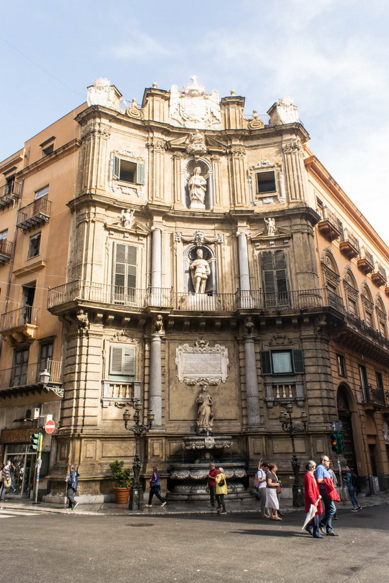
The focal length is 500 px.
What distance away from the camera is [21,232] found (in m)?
27.5

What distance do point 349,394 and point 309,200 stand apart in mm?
10778

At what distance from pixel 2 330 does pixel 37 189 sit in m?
8.09

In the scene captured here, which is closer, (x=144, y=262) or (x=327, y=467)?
(x=327, y=467)

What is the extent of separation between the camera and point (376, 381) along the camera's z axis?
31344 millimetres

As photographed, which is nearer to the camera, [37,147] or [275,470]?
[275,470]

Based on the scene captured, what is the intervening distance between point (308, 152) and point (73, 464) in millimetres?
21268

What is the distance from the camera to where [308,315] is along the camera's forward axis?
75.2 ft

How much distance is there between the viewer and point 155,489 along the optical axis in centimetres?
1792

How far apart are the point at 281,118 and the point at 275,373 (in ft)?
46.1

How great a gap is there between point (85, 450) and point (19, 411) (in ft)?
17.5

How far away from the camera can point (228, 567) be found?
7695 millimetres

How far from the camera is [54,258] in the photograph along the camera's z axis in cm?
2436

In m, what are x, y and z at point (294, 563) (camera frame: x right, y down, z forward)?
(1.62, 4.43, 8.06)

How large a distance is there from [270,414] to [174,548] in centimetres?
1345

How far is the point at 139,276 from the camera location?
23.8 metres

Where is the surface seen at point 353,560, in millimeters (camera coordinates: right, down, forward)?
(2699, 4568, 8398)

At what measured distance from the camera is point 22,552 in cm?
877

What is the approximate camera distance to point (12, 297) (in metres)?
26.3

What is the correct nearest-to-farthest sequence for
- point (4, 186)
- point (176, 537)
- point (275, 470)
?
1. point (176, 537)
2. point (275, 470)
3. point (4, 186)

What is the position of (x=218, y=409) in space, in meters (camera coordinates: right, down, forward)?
(1.07, 5.35, 22.39)

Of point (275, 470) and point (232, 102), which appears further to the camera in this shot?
point (232, 102)

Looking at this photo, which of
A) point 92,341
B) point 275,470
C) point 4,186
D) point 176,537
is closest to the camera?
point 176,537
